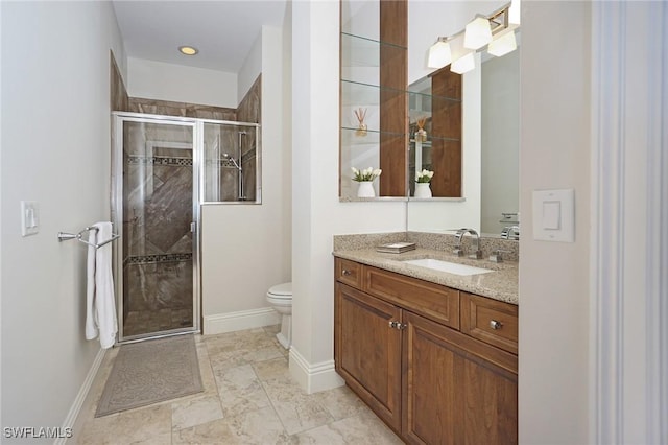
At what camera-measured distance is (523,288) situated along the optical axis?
836 mm

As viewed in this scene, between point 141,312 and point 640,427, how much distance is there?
3.46 meters

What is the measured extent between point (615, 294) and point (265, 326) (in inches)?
120

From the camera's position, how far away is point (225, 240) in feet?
10.5

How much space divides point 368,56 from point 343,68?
32cm

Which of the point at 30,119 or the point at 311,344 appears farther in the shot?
the point at 311,344

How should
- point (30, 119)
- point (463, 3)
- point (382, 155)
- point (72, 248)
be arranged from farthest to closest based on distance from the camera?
point (382, 155) → point (463, 3) → point (72, 248) → point (30, 119)

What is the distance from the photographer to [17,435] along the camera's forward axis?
43.4 inches

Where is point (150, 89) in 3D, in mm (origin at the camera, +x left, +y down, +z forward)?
(2097, -1524, 4012)

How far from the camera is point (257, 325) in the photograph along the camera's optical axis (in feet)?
10.8

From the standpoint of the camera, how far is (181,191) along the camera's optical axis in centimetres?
325

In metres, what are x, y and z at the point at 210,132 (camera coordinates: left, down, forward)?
(1.17, -0.85, 3.31)

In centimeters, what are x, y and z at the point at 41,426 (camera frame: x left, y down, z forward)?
(109, 76, 130)

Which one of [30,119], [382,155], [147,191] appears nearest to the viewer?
[30,119]

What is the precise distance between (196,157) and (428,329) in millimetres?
2670

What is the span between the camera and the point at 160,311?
10.6 feet

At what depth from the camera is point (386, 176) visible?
2.57 meters

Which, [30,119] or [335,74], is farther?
[335,74]

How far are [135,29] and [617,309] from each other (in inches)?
160

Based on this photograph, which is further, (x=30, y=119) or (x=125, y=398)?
(x=125, y=398)

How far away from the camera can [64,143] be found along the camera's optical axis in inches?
63.2

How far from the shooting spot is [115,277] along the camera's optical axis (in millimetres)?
2908

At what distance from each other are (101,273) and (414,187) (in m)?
1.93
